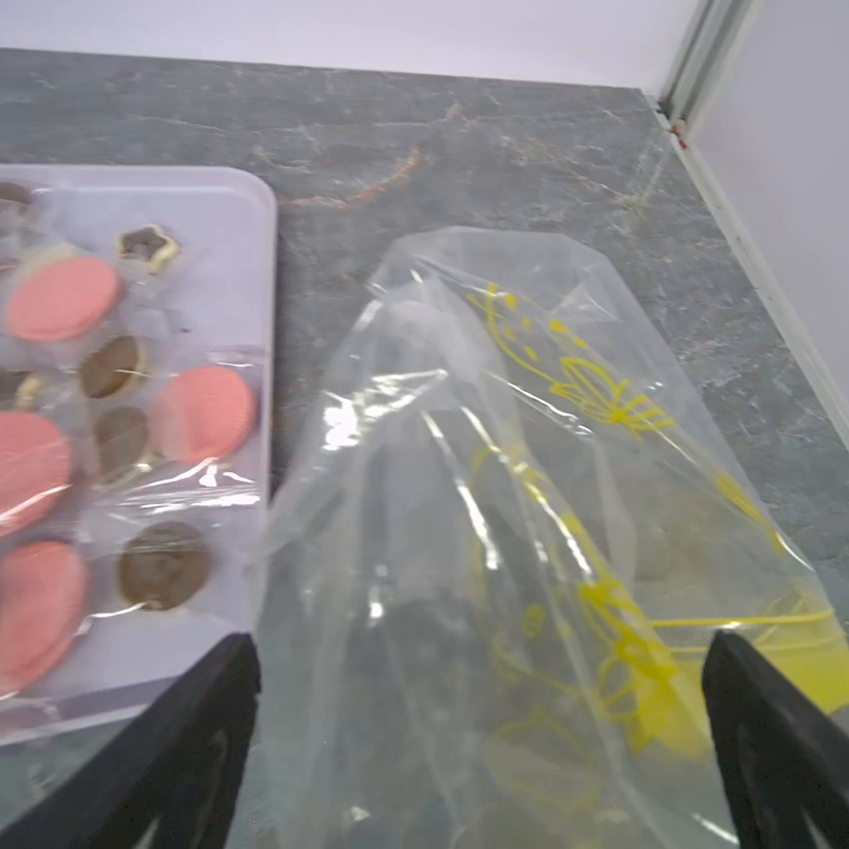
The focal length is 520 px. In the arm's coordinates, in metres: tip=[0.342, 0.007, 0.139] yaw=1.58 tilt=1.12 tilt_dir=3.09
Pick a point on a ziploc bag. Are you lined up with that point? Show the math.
Ziploc bag: at (578, 493)
Where the gripper would land if lowered vertically: (435, 731)
Error right in the picture ~ 0.063 m
Error up in the picture ~ 0.090 m
Picture right, in the arm's axes = (cos(yaw), sin(yaw)) = (cos(1.58), sin(1.58)) = (-0.009, 1.000)
Picture up, in the arm's axes = (-sin(yaw), cos(yaw)) = (-1.000, -0.009)
Move = error right * picture right + error up * picture up = 0.063 * (-0.009, 1.000) + 0.090 * (-1.000, -0.009) = (-0.091, 0.062) m
Target = tip + move = (0.342, 0.007) + (-0.091, 0.062) = (0.251, 0.069) m
Distance to move = sqrt((-0.091)**2 + 0.062**2) = 0.110 m
Lined up (within 0.02 m)? 0.110 >= 0.02, so no
